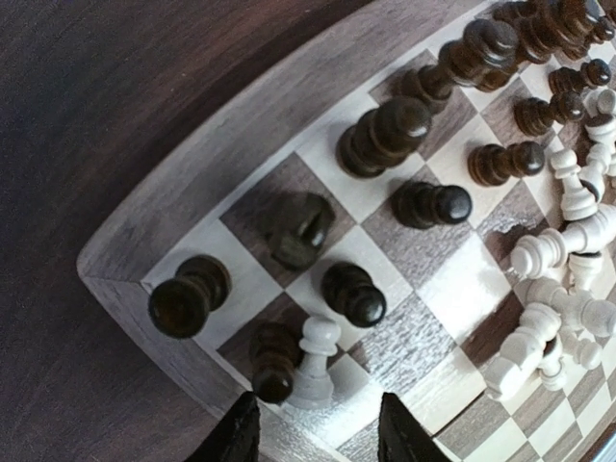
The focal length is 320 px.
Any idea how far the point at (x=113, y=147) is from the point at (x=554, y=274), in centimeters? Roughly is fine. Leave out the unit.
19
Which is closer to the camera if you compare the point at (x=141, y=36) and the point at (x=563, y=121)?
point at (x=563, y=121)
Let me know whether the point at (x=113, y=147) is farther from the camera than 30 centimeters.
no
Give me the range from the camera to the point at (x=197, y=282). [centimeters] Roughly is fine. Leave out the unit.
7
